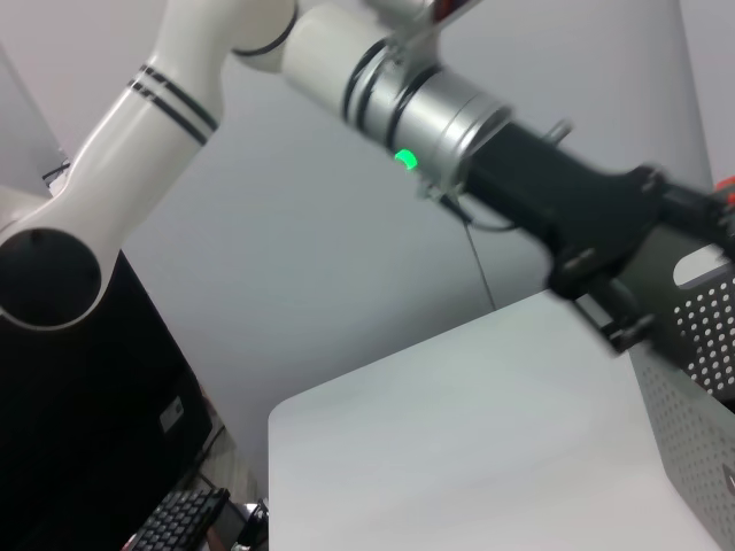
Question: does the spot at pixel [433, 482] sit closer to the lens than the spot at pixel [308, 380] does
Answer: yes

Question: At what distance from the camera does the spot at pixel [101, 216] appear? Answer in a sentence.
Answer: Measured from the camera, the spot at pixel [101, 216] is 43 cm away.

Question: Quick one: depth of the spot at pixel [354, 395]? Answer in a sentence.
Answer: The estimated depth of the spot at pixel [354, 395] from the camera is 80 cm.

